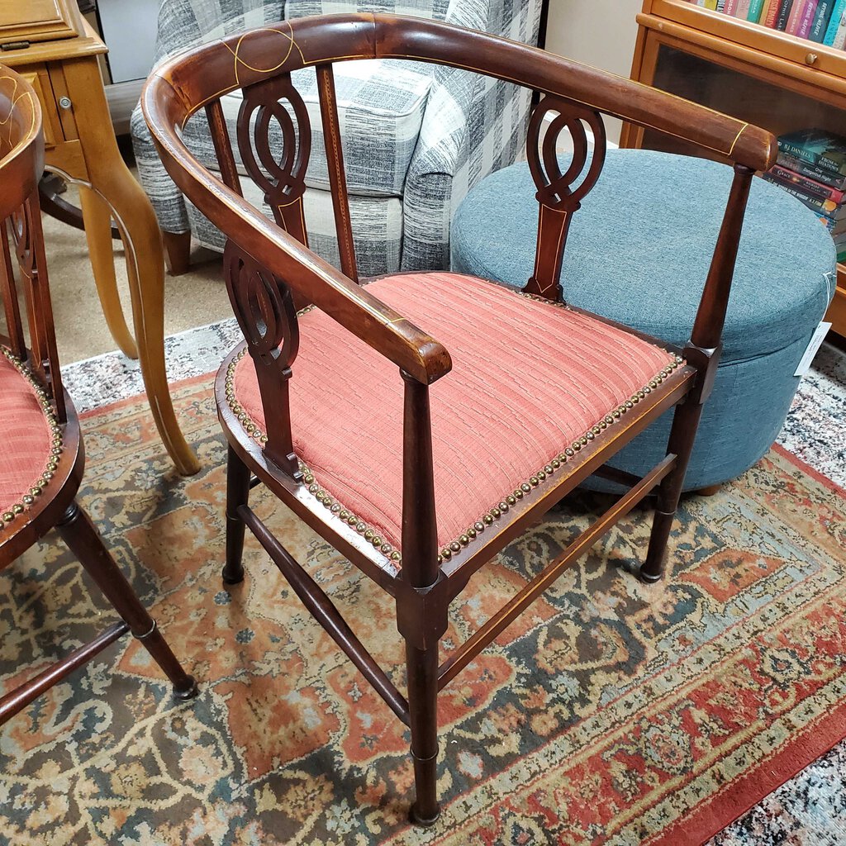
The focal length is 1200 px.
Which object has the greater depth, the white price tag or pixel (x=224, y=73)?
white price tag
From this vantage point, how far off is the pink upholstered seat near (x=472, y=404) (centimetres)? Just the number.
142
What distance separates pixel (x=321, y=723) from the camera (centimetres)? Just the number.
164
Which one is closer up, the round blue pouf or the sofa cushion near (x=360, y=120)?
round blue pouf
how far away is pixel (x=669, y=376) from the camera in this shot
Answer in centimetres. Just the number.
152
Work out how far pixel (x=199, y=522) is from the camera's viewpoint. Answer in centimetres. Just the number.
192
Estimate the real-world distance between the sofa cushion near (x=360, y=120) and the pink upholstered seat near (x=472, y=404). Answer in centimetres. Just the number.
90
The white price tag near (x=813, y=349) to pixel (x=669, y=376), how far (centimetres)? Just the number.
43
